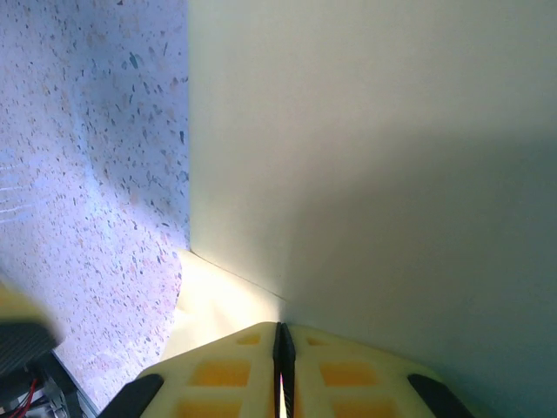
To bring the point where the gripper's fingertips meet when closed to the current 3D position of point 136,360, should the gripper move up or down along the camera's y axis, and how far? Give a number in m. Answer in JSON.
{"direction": "down", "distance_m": 0.043}

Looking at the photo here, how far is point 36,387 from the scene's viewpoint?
0.342 metres

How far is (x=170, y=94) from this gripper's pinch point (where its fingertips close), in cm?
7.5

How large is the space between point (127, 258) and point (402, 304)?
0.120 meters

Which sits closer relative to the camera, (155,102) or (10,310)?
(10,310)

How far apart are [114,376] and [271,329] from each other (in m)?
0.181

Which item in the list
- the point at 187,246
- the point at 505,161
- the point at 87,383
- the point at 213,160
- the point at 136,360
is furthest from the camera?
the point at 87,383

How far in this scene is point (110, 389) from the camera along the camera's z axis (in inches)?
8.92

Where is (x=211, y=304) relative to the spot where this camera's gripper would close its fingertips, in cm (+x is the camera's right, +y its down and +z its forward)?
(-2.4, -0.4, 1.9)

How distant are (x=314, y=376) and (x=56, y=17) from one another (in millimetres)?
152

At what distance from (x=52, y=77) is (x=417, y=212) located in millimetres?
159

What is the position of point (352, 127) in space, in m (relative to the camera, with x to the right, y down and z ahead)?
(0.014, -0.016, 0.063)

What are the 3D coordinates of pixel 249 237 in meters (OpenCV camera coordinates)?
(-0.008, 0.007, 0.091)

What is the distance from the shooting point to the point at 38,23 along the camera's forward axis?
0.454ft

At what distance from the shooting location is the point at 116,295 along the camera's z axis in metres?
0.169

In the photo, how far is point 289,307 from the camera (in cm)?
8.9

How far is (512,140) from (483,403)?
48 mm

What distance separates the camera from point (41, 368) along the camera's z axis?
324mm

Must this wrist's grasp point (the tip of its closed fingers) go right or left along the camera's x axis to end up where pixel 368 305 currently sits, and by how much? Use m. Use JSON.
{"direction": "right", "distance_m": 0.018}

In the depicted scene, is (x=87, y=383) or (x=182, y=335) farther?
(x=87, y=383)

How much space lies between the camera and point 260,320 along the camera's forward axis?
97 millimetres

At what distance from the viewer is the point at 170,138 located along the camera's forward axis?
102mm

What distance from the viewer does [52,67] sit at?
0.141 meters

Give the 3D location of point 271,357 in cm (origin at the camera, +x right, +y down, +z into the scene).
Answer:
(-0.2, 3.0, 6.9)

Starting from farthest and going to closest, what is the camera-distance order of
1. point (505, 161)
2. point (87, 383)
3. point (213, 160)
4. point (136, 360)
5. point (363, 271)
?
1. point (87, 383)
2. point (136, 360)
3. point (213, 160)
4. point (363, 271)
5. point (505, 161)

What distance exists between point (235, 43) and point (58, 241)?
0.190 meters
